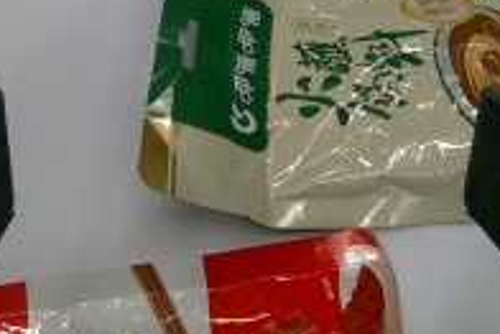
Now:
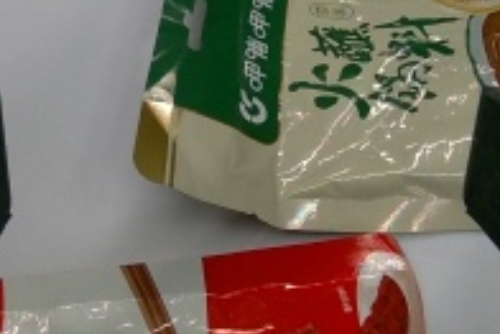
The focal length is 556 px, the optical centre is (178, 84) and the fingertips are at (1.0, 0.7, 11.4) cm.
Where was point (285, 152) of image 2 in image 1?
[273, 158]
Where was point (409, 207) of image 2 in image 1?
[386, 205]
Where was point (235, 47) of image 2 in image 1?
[226, 63]
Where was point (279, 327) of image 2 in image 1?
[272, 314]
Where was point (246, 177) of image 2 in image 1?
[239, 182]
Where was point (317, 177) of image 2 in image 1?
[303, 180]
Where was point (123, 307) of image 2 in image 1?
[134, 302]
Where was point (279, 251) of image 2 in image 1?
[270, 247]
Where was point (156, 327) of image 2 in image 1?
[164, 319]
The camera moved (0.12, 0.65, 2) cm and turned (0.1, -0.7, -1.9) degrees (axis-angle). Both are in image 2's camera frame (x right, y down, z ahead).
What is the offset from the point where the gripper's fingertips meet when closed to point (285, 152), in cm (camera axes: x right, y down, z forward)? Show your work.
In image 1: (273, 158)
Lens distortion: small, but there's too little parallax to triangulate reliably
Depth ≈ 18.4 cm
Right of the camera = (x - centre x) × depth / focal length = (285 - 178) × 18.4 / 556 = 3.5 cm
Down from the camera = (y - centre y) × depth / focal length = (152 - 84) × 18.4 / 556 = 2.3 cm
Offset = (right, down, depth) - fingertips = (3.5, 2.3, 18.4) - (1.0, 0.7, 11.4) = (2.5, 1.6, 7.0) cm
Would the fingertips close on that exact spot? no
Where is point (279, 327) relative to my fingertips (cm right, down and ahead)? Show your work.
In image 1: (272, 314)
Lens distortion: small
Corrected for the turn = (272, 314) rotated by (-0.1, 0.7, 1.9) degrees = (271, 319)
Parallax in x = 271 - 279 = -8 px, too small to triangulate
Depth ≈ 14.1 cm
Right of the camera = (x - centre x) × depth / focal length = (279 - 178) × 14.1 / 556 = 2.6 cm
Down from the camera = (y - centre y) × depth / focal length = (327 - 84) × 14.1 / 556 = 6.2 cm
Offset = (right, down, depth) - fingertips = (2.6, 6.2, 14.1) - (1.0, 0.7, 11.4) = (1.6, 5.5, 2.7) cm
Would the fingertips close on that exact spot? no
